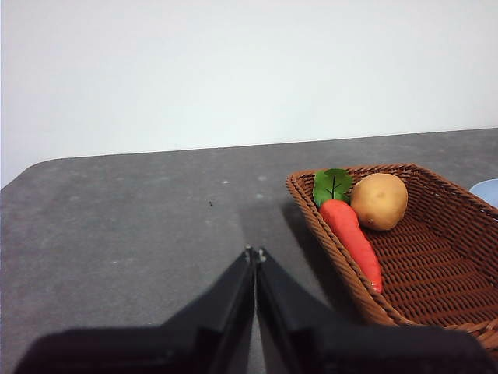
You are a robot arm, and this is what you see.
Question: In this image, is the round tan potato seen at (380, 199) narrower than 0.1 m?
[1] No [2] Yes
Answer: 2

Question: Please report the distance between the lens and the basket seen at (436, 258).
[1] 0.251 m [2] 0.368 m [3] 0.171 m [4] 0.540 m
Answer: 2

